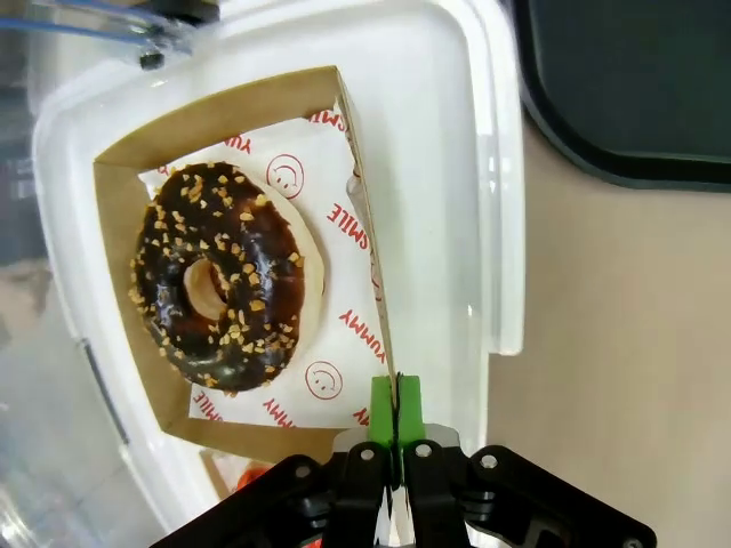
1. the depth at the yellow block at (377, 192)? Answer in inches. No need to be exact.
not in frame
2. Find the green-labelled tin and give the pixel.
not in this picture
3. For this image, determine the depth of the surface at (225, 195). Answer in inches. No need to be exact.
6 inches
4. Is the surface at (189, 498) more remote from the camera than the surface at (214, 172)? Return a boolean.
true
